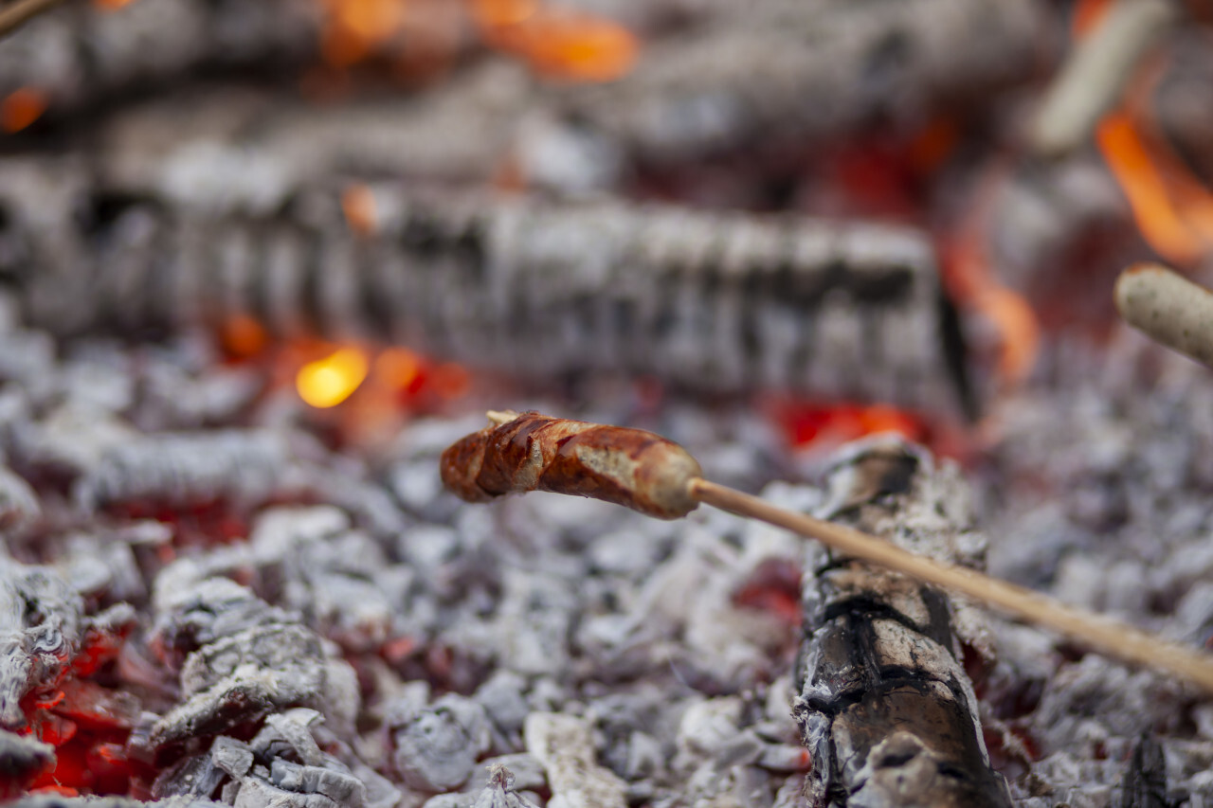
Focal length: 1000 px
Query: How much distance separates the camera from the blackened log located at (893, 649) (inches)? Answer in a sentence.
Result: It's roughly 18 inches from the lens.
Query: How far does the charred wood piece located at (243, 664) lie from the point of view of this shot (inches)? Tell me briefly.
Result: Depth: 19 inches.
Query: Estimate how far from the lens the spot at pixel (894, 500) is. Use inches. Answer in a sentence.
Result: Its depth is about 20 inches.
